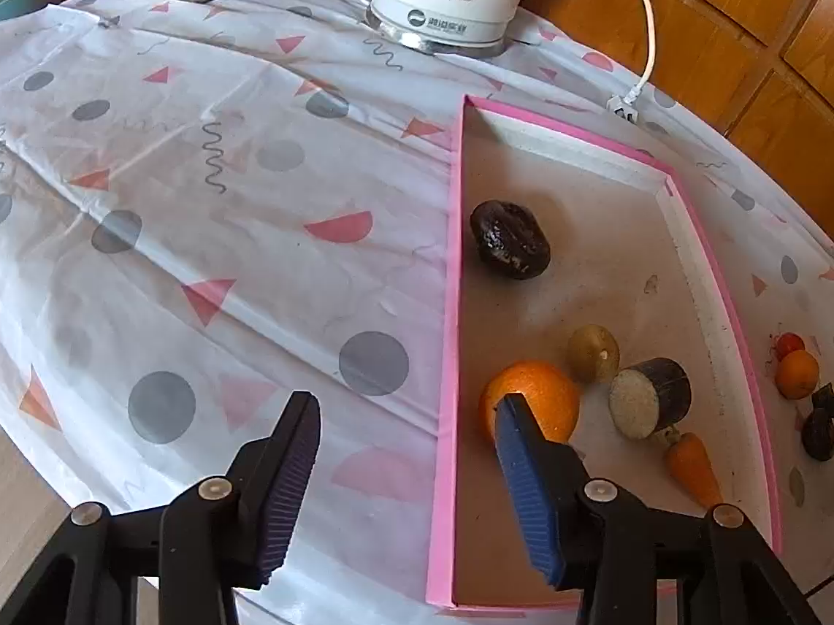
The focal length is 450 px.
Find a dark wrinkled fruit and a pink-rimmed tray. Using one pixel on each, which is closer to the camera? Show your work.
Dark wrinkled fruit: pixel (510, 239), depth ≈ 21.0 cm
Pink-rimmed tray: pixel (451, 331), depth ≈ 18.5 cm
Depths: 18.5 < 21.0
Closer to the camera: pink-rimmed tray
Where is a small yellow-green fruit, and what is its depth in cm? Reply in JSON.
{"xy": [594, 353], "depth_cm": 19.4}
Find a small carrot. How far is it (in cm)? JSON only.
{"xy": [694, 468], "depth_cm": 17.2}
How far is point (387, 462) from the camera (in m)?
0.168
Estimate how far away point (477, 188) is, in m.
0.274
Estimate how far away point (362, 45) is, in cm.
35.2
